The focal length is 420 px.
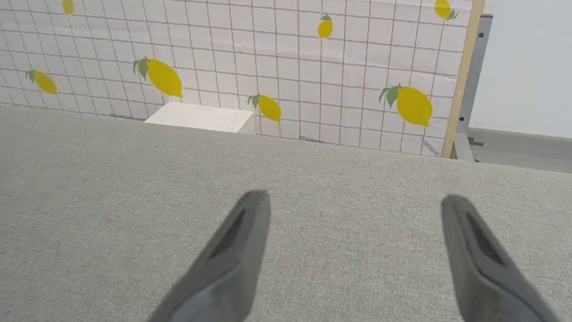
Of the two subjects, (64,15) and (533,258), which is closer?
(533,258)

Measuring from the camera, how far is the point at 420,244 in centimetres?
31.5

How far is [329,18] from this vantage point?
0.781 metres

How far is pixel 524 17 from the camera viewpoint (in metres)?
0.808

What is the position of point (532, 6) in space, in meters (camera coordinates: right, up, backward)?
(0.493, 0.311, -0.794)

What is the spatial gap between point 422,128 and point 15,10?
89.6 centimetres

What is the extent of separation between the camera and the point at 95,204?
14.35 inches

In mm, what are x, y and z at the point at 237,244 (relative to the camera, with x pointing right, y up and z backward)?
(-10, -18, -91)

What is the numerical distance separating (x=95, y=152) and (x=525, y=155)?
36.05 inches

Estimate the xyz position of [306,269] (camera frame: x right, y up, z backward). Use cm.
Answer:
(1.5, -7.6, -29.8)

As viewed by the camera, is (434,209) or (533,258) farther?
(434,209)

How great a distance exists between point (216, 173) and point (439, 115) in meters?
0.559

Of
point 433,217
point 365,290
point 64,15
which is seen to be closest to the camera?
point 365,290

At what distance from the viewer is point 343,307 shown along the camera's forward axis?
0.270m

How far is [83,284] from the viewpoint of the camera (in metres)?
0.293

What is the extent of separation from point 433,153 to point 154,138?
0.587m

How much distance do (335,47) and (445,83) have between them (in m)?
0.220

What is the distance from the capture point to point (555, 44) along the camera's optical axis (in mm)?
816

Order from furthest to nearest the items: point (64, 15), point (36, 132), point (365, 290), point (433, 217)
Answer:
point (64, 15) → point (36, 132) → point (433, 217) → point (365, 290)

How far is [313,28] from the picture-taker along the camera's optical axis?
80.1 cm

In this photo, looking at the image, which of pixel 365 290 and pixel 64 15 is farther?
pixel 64 15

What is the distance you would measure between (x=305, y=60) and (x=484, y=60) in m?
0.391

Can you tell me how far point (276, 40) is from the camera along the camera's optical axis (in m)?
0.835
